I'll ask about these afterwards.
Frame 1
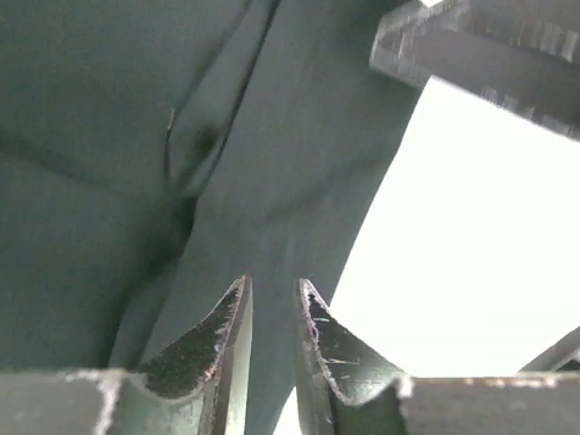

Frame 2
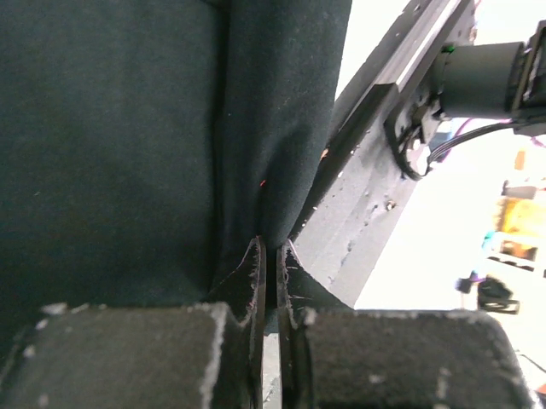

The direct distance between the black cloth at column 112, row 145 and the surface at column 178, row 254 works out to 2.1 inches.
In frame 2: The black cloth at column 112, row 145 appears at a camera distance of 4.4 inches.
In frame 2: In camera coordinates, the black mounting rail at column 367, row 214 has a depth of 10.6 inches.
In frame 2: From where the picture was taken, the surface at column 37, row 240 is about 4.0 inches away.
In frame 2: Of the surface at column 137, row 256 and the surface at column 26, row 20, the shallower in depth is the surface at column 26, row 20.
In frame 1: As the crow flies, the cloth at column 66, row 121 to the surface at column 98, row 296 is 2.7 inches.
